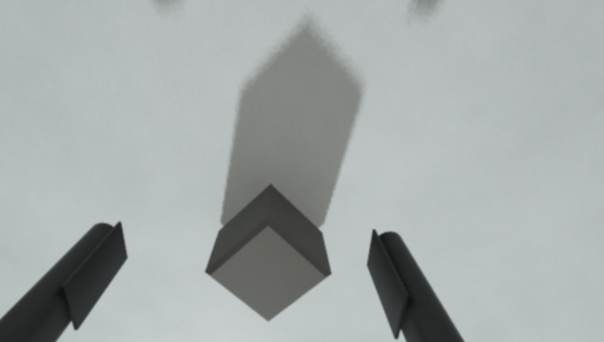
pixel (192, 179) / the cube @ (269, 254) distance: 4.2 centimeters.
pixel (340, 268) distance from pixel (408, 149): 5.4 centimeters.
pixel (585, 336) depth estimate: 15.4 centimeters.
